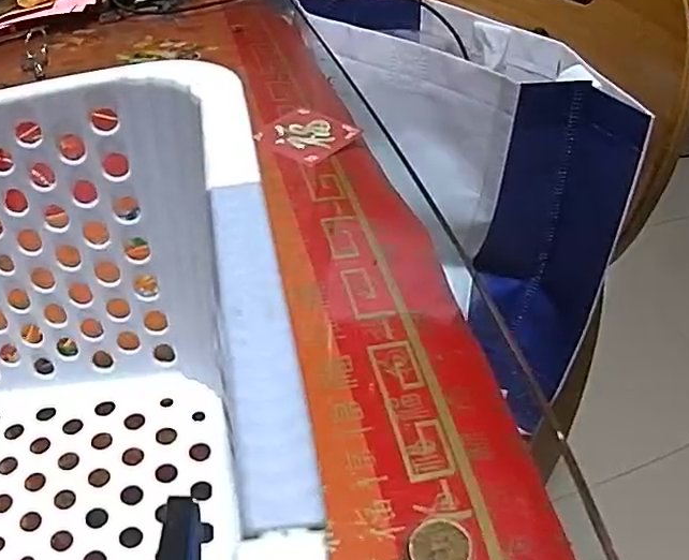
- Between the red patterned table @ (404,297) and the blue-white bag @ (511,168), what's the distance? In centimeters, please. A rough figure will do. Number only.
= 27
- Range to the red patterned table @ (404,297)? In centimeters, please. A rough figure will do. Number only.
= 31
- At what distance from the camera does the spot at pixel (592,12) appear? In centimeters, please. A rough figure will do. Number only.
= 55
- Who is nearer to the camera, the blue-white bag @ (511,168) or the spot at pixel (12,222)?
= spot at pixel (12,222)
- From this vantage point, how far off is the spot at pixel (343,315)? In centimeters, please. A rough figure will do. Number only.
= 30
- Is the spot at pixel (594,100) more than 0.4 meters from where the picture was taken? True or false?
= True.
